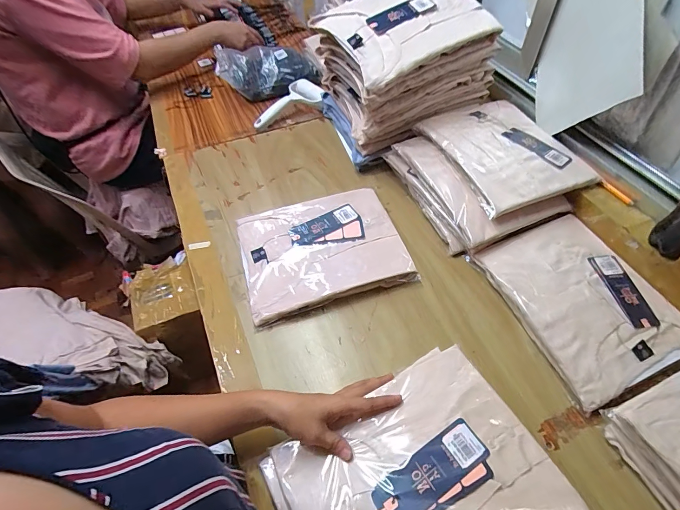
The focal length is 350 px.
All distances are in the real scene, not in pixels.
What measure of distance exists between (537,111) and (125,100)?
99.4 cm

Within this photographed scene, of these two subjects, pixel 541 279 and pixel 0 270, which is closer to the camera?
pixel 541 279

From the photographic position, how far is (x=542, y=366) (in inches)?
18.12

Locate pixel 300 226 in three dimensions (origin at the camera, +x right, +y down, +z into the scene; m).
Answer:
(-0.065, -0.046, 0.602)

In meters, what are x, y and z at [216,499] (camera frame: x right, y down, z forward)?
(-0.086, 0.171, 0.245)

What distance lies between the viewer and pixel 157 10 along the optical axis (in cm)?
115.9

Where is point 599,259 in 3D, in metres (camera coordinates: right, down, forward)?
(0.402, 0.007, 0.526)

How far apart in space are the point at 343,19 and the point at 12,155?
1.010 m

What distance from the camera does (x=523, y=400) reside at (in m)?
0.439

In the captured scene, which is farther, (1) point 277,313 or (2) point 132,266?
(2) point 132,266

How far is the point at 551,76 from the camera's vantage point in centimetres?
63.5

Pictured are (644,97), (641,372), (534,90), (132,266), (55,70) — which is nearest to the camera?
(641,372)

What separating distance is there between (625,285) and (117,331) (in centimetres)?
117.1

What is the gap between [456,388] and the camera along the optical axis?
40.5 centimetres

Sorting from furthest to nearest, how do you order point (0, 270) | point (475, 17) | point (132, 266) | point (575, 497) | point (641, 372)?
point (0, 270) > point (132, 266) > point (475, 17) > point (641, 372) > point (575, 497)

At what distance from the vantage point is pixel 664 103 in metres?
0.481

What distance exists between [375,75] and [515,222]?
32.7cm

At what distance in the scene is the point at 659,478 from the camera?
1.173 feet

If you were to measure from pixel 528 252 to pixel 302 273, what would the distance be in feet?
1.153

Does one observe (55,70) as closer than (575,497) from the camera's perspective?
No

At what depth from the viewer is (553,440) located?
15.96 inches

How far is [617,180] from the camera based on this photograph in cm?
56.6

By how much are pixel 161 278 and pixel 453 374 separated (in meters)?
0.986
